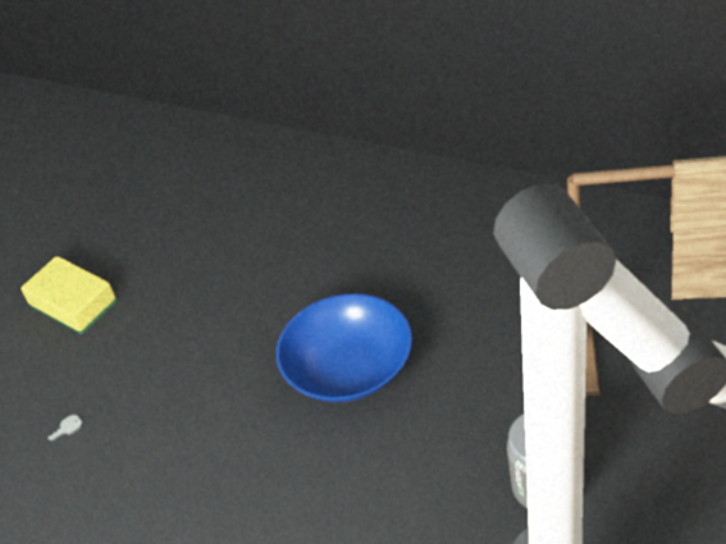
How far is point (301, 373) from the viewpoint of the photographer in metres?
1.531

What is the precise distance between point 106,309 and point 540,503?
2.599 feet

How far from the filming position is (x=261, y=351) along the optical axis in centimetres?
158.4

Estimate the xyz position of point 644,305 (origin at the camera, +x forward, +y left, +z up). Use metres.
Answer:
(0.927, -0.211, -0.025)

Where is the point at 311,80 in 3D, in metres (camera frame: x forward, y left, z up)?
(1.793, 0.074, 0.277)

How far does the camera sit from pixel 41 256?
1776 mm

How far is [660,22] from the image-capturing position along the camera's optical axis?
1461mm

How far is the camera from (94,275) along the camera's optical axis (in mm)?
1676

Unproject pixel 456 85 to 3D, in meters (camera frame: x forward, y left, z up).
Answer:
(1.676, -0.126, 0.253)

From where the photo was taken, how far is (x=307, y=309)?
1564 mm

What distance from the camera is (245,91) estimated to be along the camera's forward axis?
1.875m

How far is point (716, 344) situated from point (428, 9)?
2.412ft

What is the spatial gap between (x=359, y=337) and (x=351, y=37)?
0.424 m

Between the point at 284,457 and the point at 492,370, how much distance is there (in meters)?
0.271

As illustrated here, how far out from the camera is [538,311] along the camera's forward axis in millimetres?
906

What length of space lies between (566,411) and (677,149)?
70.3 centimetres

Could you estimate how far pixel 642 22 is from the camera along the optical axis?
147.2 centimetres

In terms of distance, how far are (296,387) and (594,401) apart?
353 mm
